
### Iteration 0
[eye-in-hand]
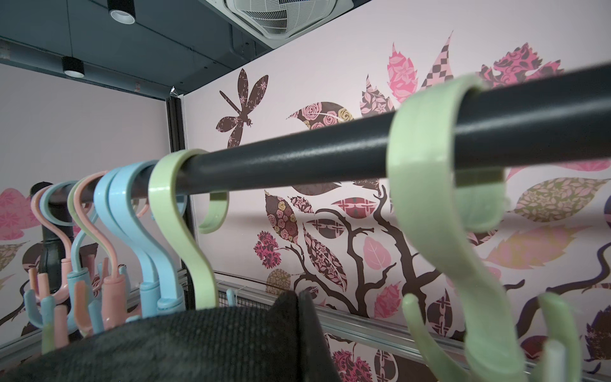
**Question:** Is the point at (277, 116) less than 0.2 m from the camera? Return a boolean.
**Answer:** False

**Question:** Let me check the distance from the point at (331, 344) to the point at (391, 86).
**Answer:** Looks like 0.486 m.

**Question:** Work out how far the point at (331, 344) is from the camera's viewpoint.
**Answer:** Looks like 0.456 m.

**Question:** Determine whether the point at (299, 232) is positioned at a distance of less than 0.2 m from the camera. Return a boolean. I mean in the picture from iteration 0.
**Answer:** False


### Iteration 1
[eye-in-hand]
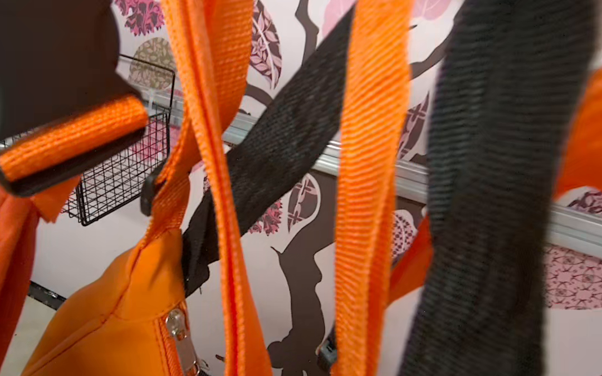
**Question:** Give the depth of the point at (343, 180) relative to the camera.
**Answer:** About 0.082 m.

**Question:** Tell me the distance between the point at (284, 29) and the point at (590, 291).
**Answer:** It comes to 0.431 m.

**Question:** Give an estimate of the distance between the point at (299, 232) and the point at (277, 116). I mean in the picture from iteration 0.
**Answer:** Straight line: 0.245 m.

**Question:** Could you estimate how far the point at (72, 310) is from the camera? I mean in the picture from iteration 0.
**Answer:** I'd estimate 0.198 m.

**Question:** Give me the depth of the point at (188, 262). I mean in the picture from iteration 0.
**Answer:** Roughly 0.103 m from the viewpoint.

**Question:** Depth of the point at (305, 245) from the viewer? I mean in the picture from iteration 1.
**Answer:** Close to 0.525 m.

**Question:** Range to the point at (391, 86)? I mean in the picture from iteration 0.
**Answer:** Roughly 0.349 m.

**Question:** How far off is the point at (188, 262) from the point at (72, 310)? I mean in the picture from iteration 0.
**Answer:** Roughly 0.197 m in a straight line.

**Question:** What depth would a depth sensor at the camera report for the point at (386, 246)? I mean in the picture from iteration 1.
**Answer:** About 0.081 m.

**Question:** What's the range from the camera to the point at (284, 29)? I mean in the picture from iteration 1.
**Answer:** It's about 0.437 m away.

